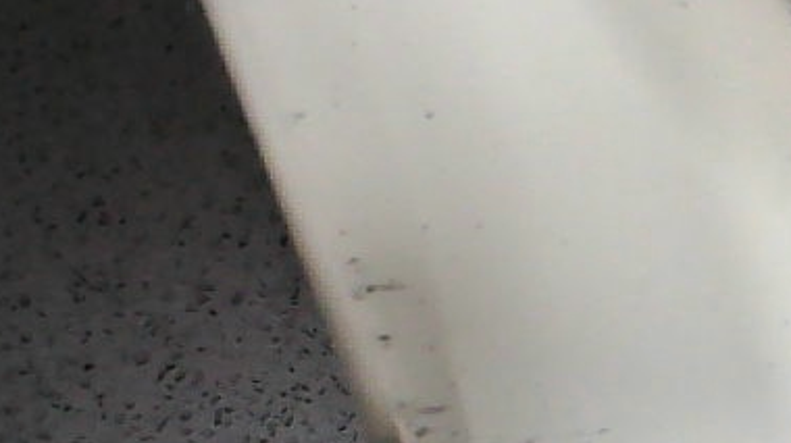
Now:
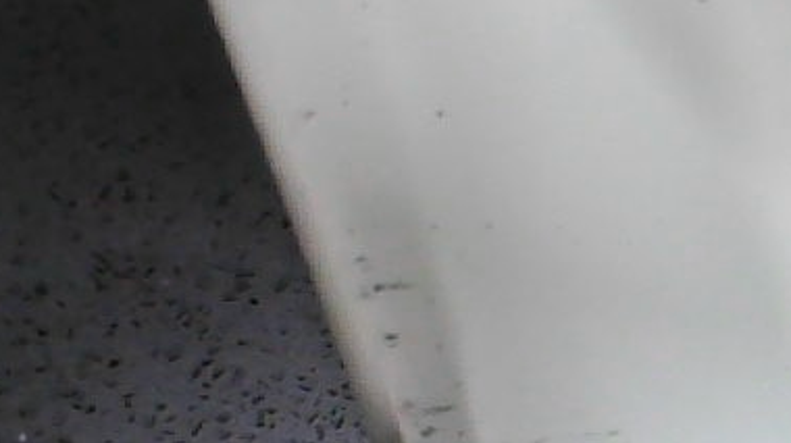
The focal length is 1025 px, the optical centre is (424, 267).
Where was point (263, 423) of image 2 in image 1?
[221, 421]
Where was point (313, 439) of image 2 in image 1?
[265, 436]
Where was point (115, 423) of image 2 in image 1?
[89, 420]
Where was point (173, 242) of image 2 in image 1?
[143, 259]
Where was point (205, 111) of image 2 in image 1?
[172, 145]
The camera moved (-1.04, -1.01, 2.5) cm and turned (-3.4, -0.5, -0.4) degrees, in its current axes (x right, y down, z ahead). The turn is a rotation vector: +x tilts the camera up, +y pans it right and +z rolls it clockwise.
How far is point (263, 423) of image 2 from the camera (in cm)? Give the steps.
Match in image 1: (221, 421)
Lens distortion: small
Without the rotation = (221, 421) rotated by (3.4, 0.5, 0.4) degrees = (231, 358)
Disparity in y = 358 - 423 = -65 px
Pixels from centre = 358 - 267 = 91 px
Depth = (focal length · move down - pixels from centre · move ahead) / disparity = (1025 · (-1.01) - 91 · 2.5) / (-65) = (-1035.25 - 227.5) / (-65) = -1262.75 / (-65) = 19.4 cm
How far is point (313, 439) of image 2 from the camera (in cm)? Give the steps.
Match in image 1: (265, 436)
Lens distortion: small
Without the rotation = (265, 436) rotated by (3.4, 0.5, 0.4) degrees = (274, 373)
Disparity in y = 373 - 439 = -66 px
Pixels from centre = 373 - 267 = 106 px
Depth = (focal length · move down - pixels from centre · move ahead) / disparity = (1025 · (-1.01) - 106 · 2.5) / (-66) = (-1035.25 - 265) / (-66) = -1300.25 / (-66) = 19.7 cm
